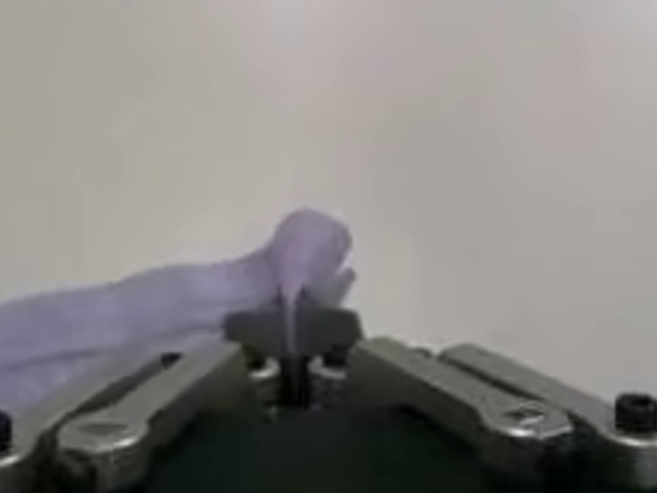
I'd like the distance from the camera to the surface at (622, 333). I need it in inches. 8.8 inches
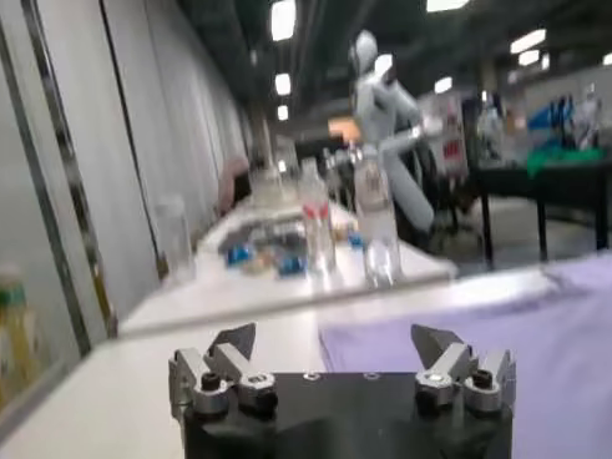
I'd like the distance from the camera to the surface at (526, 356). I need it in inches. 16.2 inches
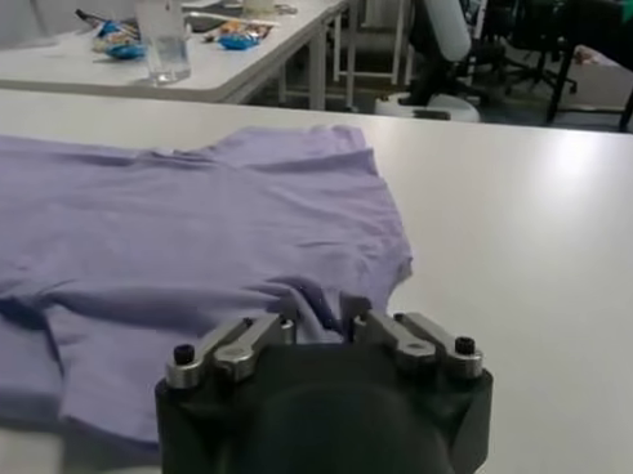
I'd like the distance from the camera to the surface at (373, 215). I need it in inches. 14.2 inches
